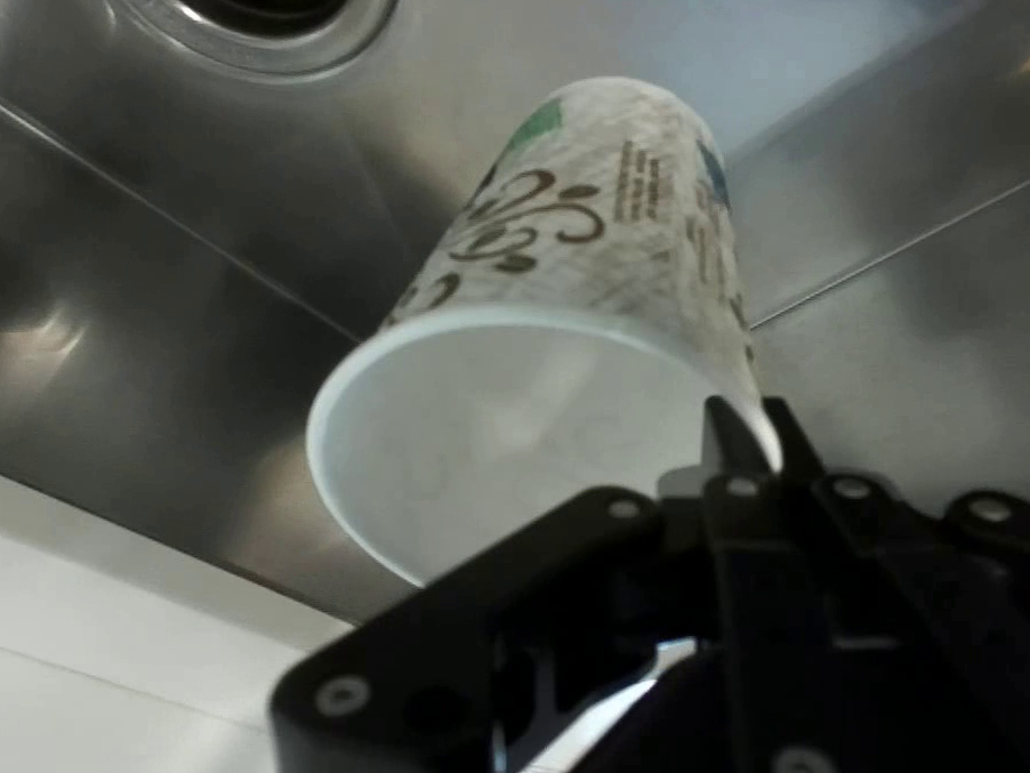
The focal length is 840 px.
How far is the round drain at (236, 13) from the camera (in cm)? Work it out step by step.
Real size ≈ 10.1 cm
Opposite edges: (133, 13), (391, 13)
Apparent size = 391 − 133 = 258 px
Distance = focal length × real size ÷ apparent size = 840 × 10.1 ÷ 258 = 32.9 cm
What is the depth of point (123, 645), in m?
0.347
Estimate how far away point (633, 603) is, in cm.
12.2
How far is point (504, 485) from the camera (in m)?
0.207
